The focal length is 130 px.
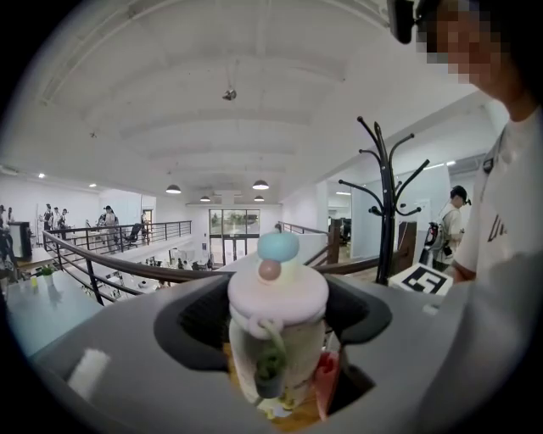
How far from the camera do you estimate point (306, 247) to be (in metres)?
2.180

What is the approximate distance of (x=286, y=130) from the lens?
279.1cm

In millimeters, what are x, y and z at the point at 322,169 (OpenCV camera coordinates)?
(957, -941, 2331)

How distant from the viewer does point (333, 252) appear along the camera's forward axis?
7.374 feet

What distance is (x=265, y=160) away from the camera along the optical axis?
13.269ft

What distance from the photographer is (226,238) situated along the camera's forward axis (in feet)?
20.709

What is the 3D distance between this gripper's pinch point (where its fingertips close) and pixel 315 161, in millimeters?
2942

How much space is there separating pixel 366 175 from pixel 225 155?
4.193m

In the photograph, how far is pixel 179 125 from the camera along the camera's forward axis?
2.199 meters

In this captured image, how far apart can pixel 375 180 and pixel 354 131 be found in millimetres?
2448

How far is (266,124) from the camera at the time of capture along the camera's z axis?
8.450 feet

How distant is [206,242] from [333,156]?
21.437 feet

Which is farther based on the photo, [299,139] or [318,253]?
[299,139]

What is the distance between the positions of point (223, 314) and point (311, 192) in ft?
11.787

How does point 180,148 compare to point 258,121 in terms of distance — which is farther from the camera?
point 180,148

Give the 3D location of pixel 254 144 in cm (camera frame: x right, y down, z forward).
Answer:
(-53.8, -206.5, 333.0)

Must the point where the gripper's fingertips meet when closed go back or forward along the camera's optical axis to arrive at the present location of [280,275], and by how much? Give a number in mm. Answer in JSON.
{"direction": "back", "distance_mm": 40}

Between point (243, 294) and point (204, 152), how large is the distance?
4346 millimetres

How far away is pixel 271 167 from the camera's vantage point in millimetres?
4461

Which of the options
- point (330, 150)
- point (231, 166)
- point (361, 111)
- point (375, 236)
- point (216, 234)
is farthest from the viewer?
point (216, 234)

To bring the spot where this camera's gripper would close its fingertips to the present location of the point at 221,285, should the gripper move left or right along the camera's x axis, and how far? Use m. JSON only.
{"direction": "left", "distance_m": 0.040}

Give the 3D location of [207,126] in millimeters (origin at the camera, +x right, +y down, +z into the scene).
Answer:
(-1575, -2146, 2461)

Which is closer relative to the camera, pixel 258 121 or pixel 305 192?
pixel 258 121

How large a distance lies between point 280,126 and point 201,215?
18.121ft

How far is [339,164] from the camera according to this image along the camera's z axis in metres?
1.815

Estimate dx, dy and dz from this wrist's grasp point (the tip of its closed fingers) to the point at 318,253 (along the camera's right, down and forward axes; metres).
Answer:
(0.789, 0.608, 2.060)

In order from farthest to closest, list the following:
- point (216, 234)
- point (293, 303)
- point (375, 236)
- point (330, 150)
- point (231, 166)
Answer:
point (216, 234), point (231, 166), point (375, 236), point (330, 150), point (293, 303)
